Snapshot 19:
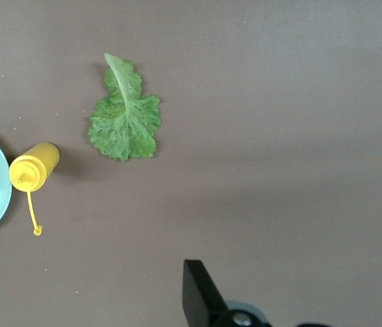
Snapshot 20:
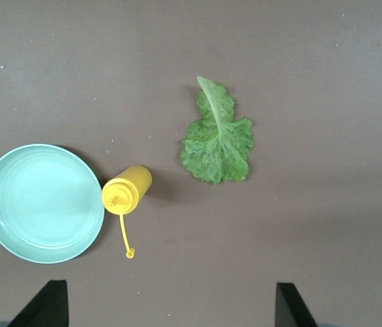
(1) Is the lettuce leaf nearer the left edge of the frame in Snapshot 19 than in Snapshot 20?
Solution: yes
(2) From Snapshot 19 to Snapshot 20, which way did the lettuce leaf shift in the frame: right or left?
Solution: right
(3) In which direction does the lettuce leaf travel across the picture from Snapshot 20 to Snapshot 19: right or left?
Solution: left
